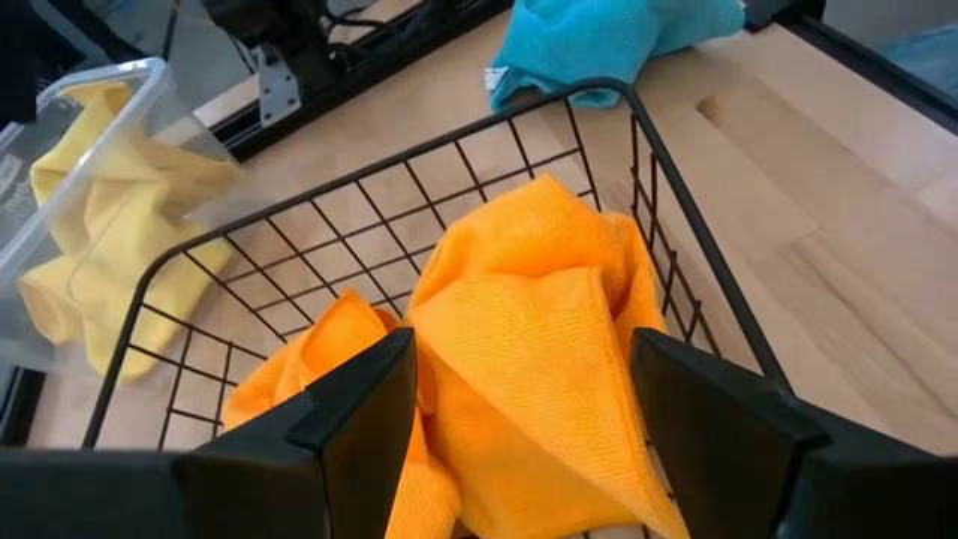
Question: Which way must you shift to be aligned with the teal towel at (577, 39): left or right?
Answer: right

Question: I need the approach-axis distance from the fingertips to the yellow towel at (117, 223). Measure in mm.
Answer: 266 mm

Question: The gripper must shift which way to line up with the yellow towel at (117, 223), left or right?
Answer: left

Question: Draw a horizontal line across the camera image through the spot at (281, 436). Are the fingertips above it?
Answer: yes

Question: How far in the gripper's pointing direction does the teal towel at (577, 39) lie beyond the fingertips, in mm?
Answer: 291 mm

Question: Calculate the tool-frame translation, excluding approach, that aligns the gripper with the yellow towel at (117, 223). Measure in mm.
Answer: left 295 mm, down 35 mm

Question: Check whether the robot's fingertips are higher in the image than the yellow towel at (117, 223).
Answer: no

